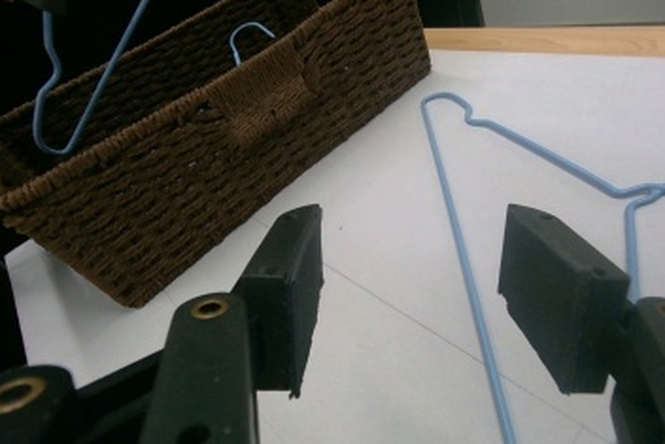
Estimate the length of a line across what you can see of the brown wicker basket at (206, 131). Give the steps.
Physical size: about 36.9 cm
Opposite edges: (27, 234), (420, 23)
Apparent size = sqrt((420 - 27)^2 + (234 - 23)^2) = 446 px
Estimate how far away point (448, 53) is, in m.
0.465
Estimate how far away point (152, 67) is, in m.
0.489
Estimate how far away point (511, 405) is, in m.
0.184
